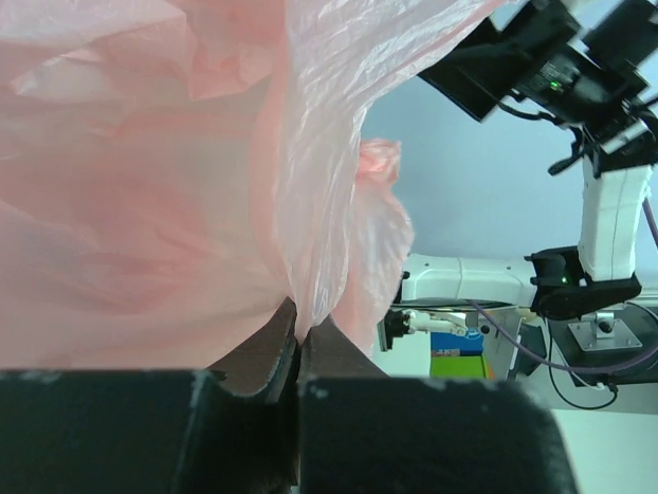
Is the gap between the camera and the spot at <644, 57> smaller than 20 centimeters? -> Nope
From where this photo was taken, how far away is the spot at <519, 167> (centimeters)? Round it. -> 84 centimeters
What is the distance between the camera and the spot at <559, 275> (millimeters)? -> 587 millimeters
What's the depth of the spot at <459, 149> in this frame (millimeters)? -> 841 millimeters
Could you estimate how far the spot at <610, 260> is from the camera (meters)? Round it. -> 0.53 meters
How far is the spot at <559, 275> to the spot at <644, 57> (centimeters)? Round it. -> 30 centimeters
